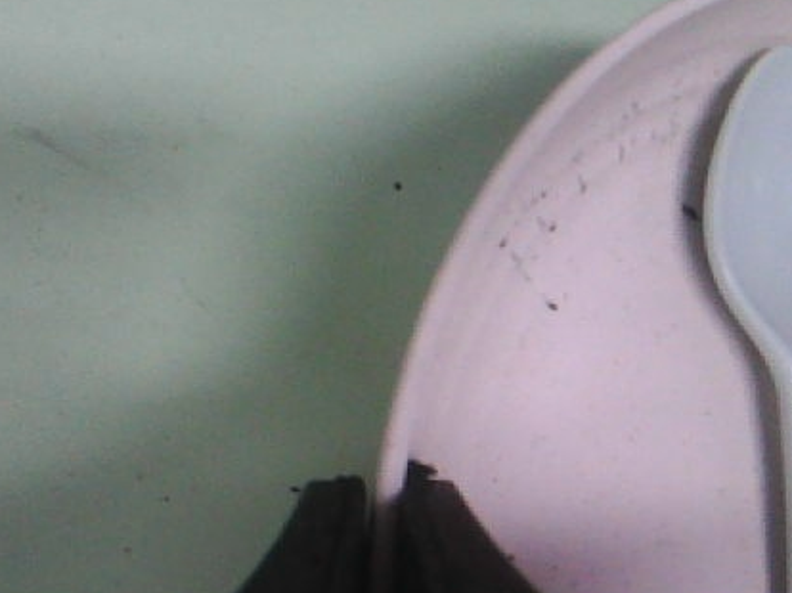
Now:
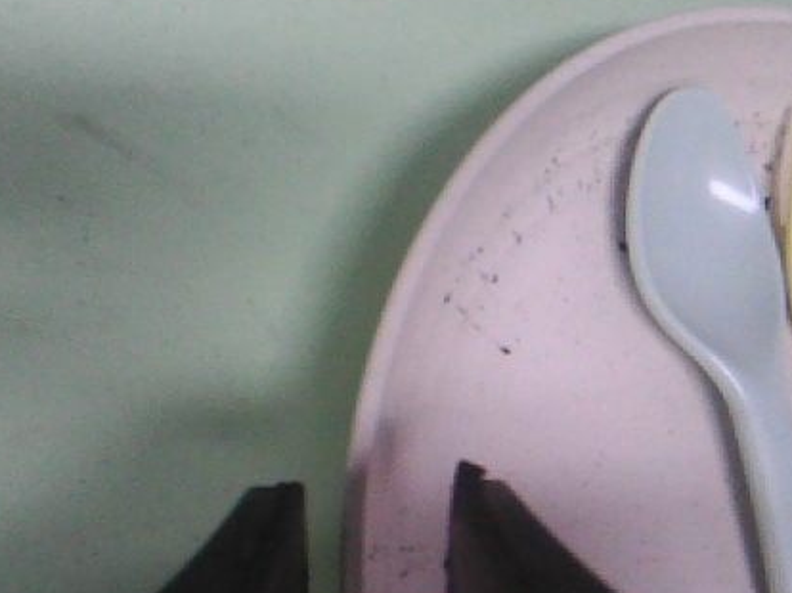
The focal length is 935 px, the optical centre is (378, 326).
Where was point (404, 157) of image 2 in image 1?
[316, 154]
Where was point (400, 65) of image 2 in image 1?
[310, 75]
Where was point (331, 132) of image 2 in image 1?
[251, 135]
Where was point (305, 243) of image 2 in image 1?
[230, 230]
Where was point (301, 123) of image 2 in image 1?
[224, 128]
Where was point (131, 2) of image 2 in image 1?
[70, 31]
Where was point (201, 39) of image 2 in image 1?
[133, 59]
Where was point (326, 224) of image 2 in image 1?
[248, 213]
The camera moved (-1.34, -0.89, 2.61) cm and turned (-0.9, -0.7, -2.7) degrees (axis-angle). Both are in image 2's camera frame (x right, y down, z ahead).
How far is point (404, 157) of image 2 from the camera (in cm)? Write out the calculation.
In image 1: (316, 154)
Lens distortion: small
Without the rotation = (316, 154) rotated by (0.9, 0.7, 2.7) degrees = (336, 136)
Disparity in x = 336 - 404 = -68 px
Pixels from centre = 336 - 378 = -42 px
Depth = (focal length · move right - pixels from centre · move ahead) / disparity = (935 · (-1.34) - (-42) · 2.61) / (-68) = (-1252.9 - (-109.62)) / (-68) = -1143.28 / (-68) = 16.8 cm
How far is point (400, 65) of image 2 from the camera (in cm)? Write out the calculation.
In image 1: (310, 75)
Lens distortion: small
Without the rotation = (310, 75) rotated by (0.9, 0.7, 2.7) degrees = (333, 57)
Disparity in x = 333 - 400 = -67 px
Pixels from centre = 333 - 378 = -45 px
Depth = (focal length · move right - pixels from centre · move ahead) / disparity = (935 · (-1.34) - (-45) · 2.61) / (-67) = (-1252.9 - (-117.45)) / (-67) = -1135.45 / (-67) = 16.9 cm
